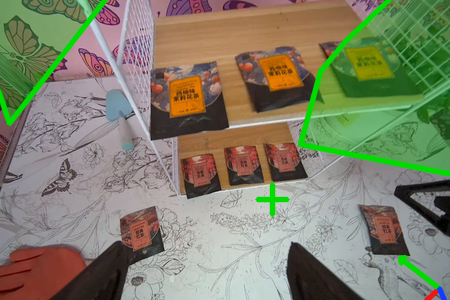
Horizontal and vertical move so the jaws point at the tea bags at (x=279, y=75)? right 0.08 metres / up 0.07 metres
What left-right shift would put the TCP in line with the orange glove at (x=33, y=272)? left 0.32 metres
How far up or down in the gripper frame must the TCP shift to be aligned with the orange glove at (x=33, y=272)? down 0.24 metres
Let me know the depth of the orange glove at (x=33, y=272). 0.32 metres
